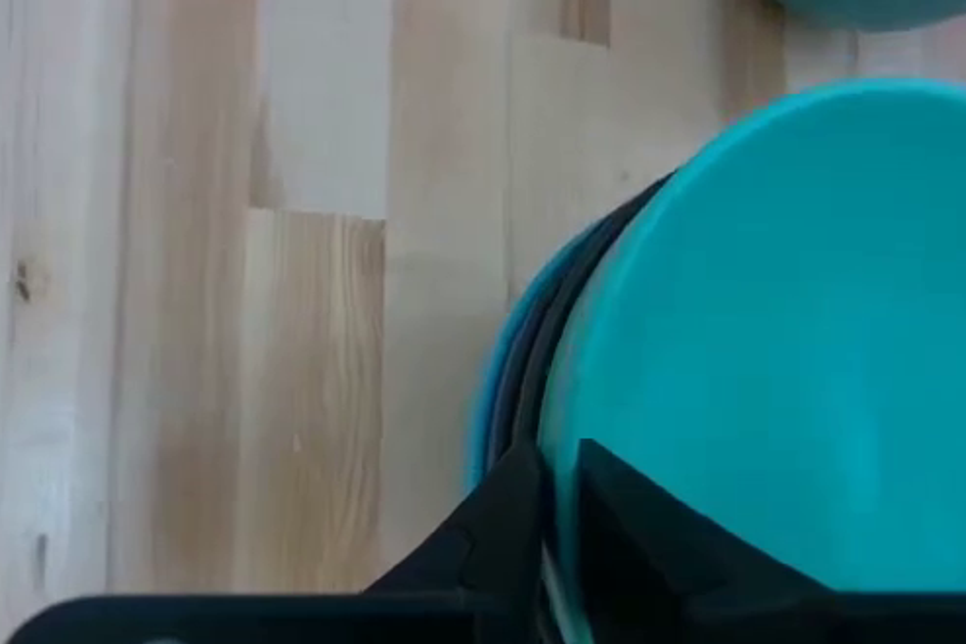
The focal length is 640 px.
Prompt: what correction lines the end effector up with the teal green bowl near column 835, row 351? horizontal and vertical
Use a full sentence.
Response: To line the gripper up with the teal green bowl near column 835, row 351, it should move 0.073 meters to the right and 0.005 meters up.

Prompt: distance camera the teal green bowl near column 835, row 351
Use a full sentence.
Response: The teal green bowl near column 835, row 351 is at a depth of 0.153 meters.

